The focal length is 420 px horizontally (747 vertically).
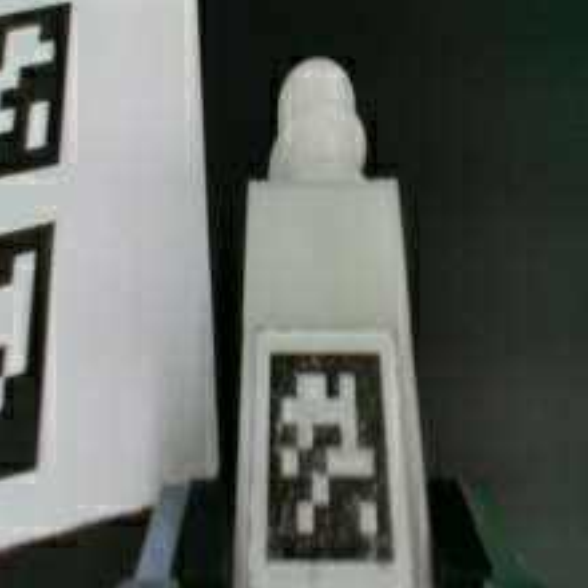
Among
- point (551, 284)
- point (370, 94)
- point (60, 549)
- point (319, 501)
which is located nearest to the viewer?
point (319, 501)

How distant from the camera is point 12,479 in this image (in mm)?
115

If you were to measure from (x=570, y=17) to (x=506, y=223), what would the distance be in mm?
68

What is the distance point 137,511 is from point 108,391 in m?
0.022

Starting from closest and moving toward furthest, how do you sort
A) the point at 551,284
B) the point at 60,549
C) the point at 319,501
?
the point at 319,501 → the point at 60,549 → the point at 551,284

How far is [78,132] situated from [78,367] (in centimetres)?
5.2

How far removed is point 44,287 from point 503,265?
143 mm

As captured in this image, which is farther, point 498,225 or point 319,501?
point 498,225

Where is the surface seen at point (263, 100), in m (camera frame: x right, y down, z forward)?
(-0.011, -0.040, 0.153)

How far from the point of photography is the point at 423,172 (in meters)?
0.144

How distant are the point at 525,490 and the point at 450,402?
23 millimetres

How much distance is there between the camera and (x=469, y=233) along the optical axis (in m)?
0.137

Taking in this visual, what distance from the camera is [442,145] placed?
5.79 inches

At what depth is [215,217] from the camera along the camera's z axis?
0.454ft

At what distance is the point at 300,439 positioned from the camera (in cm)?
6.7

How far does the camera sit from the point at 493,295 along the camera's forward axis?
0.428ft

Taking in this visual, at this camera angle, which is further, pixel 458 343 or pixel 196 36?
pixel 196 36

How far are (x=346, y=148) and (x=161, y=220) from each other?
0.074 m

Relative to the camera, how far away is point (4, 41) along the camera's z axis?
16.1 centimetres

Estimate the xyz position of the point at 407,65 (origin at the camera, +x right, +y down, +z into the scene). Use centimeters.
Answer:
(4.3, -4.8, 15.8)

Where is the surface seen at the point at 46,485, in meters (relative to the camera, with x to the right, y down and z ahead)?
(-0.066, 0.029, 0.114)

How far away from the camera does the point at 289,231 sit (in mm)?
77

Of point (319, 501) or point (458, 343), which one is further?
point (458, 343)
